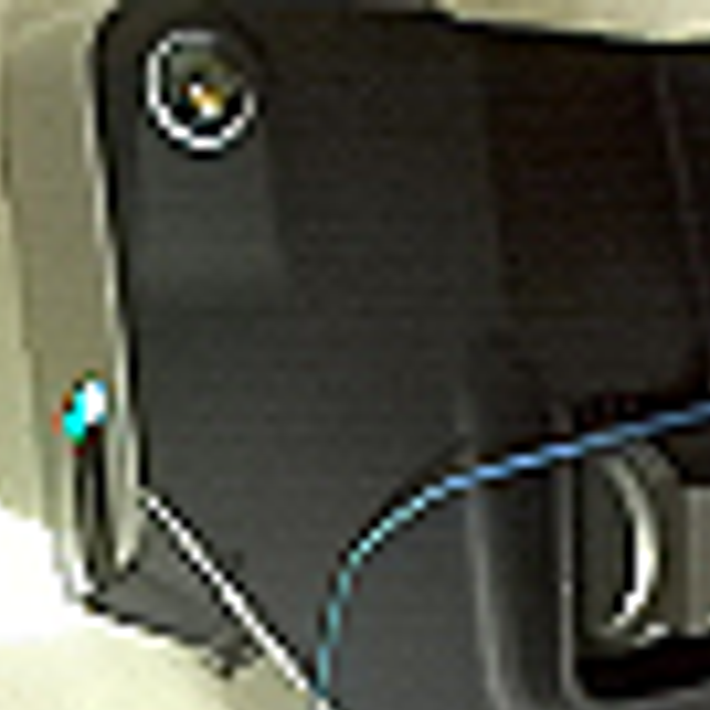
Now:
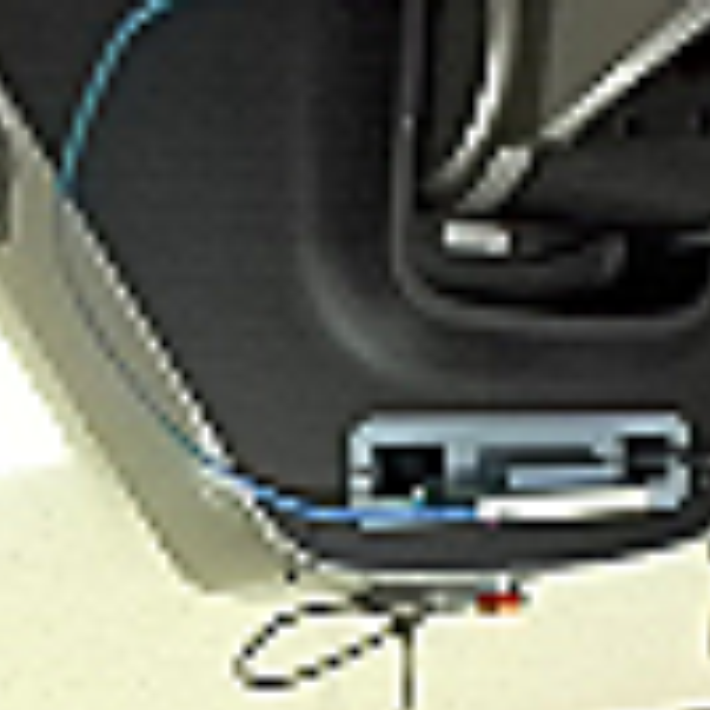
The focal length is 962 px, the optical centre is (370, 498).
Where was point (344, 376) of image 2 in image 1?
out of view
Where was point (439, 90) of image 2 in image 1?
[591, 562]
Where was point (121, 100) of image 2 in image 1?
[349, 609]
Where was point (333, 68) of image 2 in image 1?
[500, 545]
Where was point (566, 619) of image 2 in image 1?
out of view
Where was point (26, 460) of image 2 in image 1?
out of view
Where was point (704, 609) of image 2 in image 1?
out of view
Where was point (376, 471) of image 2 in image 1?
out of view
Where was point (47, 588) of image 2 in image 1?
out of view
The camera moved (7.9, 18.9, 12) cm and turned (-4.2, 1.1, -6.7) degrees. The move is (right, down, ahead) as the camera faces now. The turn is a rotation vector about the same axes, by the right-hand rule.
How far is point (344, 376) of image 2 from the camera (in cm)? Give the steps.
Match in image 1: out of view, so can't triangulate
Depth by eye ≈ 46.6 cm
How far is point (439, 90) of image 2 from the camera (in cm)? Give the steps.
Match in image 1: (591, 562)
Lens distortion: small
Without the rotation = (591, 562) rotated by (4.2, -1.1, 6.7) degrees = (566, 515)
Disparity in y = 515 - 90 = 425 px
Pixels from centre = 515 - 498 = 17 px
Depth = (focal length * move down - pixels from centre * move ahead) / disparity = (962 * 18.9 - 17 * 12) / 425 = (18181.8 - 204) / 425 = 17977.8 / 425 = 42.3 cm
